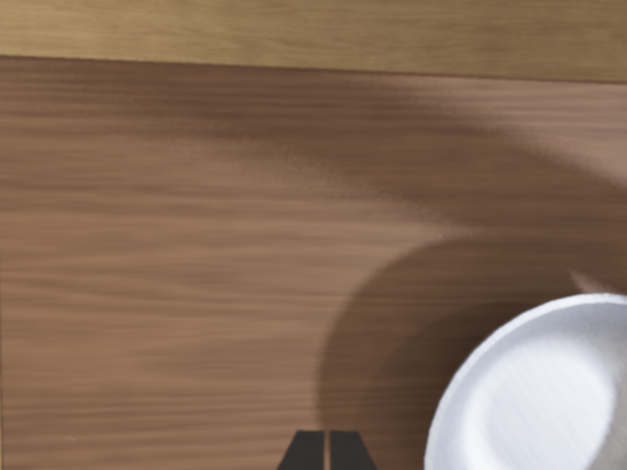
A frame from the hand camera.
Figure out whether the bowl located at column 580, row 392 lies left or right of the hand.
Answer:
right
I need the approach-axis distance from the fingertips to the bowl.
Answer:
4.5 inches
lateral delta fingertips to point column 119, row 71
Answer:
left by 3.2 inches
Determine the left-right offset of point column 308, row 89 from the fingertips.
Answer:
left by 0.3 inches
